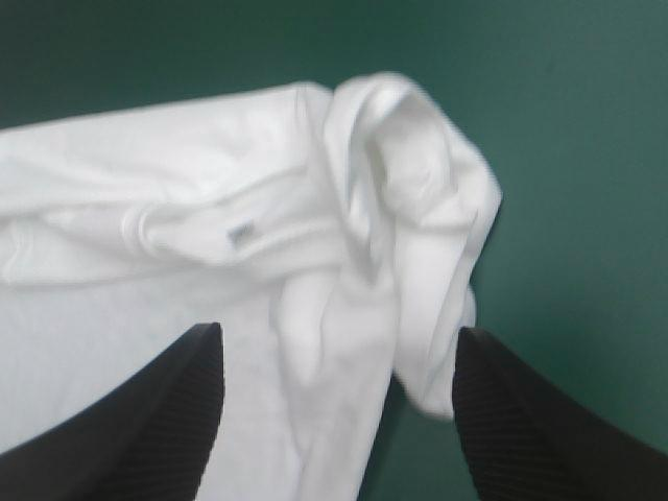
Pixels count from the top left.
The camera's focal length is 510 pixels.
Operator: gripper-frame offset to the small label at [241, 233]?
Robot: left by 6 cm, down by 4 cm, forward by 18 cm
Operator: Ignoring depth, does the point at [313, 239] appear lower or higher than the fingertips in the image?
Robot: higher
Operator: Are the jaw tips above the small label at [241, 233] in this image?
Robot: no
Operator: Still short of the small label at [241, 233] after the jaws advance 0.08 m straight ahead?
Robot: yes
